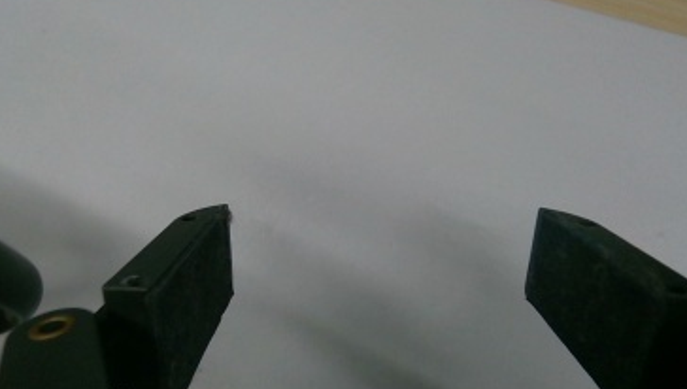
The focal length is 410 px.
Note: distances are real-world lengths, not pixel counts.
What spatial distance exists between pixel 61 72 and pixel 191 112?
2.72 inches

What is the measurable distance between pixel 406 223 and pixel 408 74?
0.250 ft

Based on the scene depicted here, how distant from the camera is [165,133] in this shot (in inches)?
6.74

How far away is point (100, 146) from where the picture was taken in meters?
0.167

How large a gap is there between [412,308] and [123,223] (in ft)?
0.355

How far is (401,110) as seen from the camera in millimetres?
178

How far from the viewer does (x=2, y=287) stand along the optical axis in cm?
9.1

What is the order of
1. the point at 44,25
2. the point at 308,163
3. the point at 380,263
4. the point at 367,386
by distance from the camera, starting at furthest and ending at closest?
the point at 44,25 → the point at 308,163 → the point at 380,263 → the point at 367,386

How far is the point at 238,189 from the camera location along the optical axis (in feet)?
0.517

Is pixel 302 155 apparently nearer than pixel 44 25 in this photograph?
Yes

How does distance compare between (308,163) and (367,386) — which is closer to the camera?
(367,386)

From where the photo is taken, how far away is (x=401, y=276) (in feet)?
0.463

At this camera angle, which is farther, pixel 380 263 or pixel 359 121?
pixel 359 121

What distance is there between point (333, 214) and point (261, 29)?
10.9 cm

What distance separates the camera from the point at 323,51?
0.641ft

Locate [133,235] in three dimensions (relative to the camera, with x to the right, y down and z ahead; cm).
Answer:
(-7.7, 1.5, 14.8)

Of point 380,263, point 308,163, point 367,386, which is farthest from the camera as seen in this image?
point 308,163

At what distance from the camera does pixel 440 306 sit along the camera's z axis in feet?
0.445

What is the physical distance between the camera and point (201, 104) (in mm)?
179

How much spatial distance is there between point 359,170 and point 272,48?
3.17 inches

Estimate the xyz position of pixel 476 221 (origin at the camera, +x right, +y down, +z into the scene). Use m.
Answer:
(0.049, 0.010, 0.152)

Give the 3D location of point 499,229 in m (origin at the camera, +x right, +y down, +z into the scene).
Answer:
(0.057, 0.013, 0.150)
